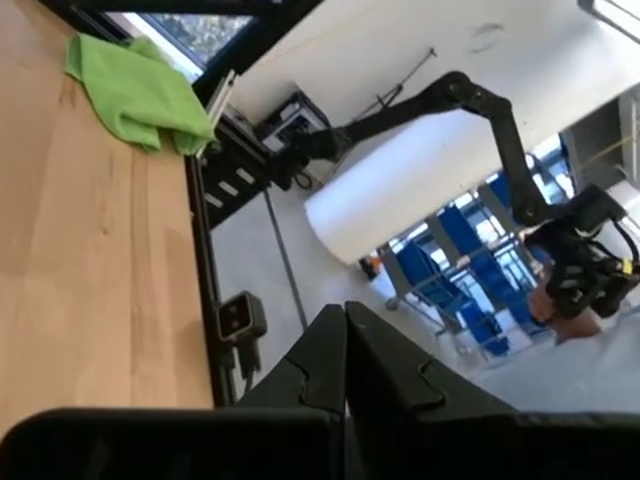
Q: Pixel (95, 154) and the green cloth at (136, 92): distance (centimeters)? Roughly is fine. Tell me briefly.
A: I'd say 14 centimetres.
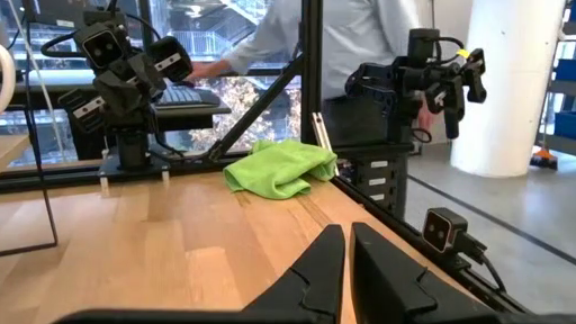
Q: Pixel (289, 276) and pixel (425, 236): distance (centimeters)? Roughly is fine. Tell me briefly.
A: I'd say 46 centimetres.
